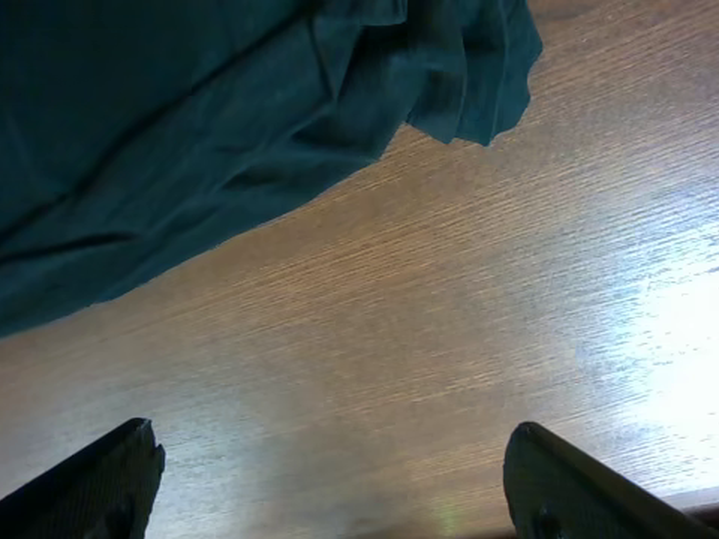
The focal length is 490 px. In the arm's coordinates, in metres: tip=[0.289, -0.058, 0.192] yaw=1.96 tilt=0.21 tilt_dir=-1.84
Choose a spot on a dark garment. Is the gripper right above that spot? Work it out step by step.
Dark garment: at (90, 132)
Spot straight below the gripper: (390, 226)
Gap right in the image ≈ -0.182 m
Gap up in the image ≈ 0.053 m
Image right, in the arm's axes = (cos(yaw), sin(yaw)) = (cos(1.96), sin(1.96)) = (-0.379, 0.925)
Image up, in the arm's axes = (-sin(yaw), cos(yaw)) = (-0.925, -0.379)
Move = gap right × image right + gap up × image up = -0.182 × (-0.379, 0.925) + 0.053 × (-0.925, -0.379) = (0.020, -0.188) m
Goal = tip + move = (0.289, -0.058) + (0.020, -0.188) = (0.309, -0.246) m
Distance to move = √(0.020² + (-0.188)²) = 0.189 m
Lined up (within 0.02 m)? 0.189 ≥ 0.02, so no
